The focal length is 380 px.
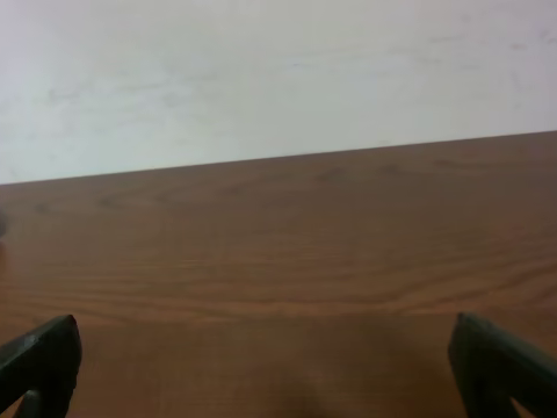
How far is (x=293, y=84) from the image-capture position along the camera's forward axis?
0.561 metres

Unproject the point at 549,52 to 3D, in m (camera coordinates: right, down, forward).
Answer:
(0.373, -0.215, 0.530)

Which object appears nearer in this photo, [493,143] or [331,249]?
[331,249]

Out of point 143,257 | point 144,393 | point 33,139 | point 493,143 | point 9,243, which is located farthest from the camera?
point 33,139

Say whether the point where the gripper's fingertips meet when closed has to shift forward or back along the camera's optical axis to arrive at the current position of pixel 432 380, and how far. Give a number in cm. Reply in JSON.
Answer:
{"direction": "forward", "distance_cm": 16.6}

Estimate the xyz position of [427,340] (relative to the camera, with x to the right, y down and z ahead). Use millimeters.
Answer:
(112, 99, 288)

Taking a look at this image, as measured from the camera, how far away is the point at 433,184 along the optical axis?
0.487 m

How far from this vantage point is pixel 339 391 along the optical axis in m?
0.260

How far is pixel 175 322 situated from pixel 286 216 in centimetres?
18.8

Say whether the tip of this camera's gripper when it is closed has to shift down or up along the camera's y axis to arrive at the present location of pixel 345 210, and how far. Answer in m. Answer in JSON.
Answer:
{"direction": "up", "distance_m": 0.032}

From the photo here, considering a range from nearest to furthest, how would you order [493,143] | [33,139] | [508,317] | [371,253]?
1. [508,317]
2. [371,253]
3. [493,143]
4. [33,139]

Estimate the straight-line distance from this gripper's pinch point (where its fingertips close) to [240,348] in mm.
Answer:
220

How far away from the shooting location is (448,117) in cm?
57.8

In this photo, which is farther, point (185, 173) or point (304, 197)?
point (185, 173)

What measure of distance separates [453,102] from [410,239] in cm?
28.3

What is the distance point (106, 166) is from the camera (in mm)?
641

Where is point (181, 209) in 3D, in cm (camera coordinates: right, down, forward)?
(-13.2, 0.1, 50.6)

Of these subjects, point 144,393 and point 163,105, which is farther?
point 163,105

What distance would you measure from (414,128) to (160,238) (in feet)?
1.347

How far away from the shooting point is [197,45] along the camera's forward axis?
0.539m

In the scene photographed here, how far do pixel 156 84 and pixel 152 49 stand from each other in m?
0.050

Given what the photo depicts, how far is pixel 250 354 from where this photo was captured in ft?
0.963

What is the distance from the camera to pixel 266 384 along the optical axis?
10.62 inches

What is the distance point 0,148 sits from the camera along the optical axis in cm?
63.2

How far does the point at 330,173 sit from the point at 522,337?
12.48 inches

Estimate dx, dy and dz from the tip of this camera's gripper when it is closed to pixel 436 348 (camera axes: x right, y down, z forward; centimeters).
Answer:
(12.1, 6.9, 18.7)

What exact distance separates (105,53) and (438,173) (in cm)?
50.9
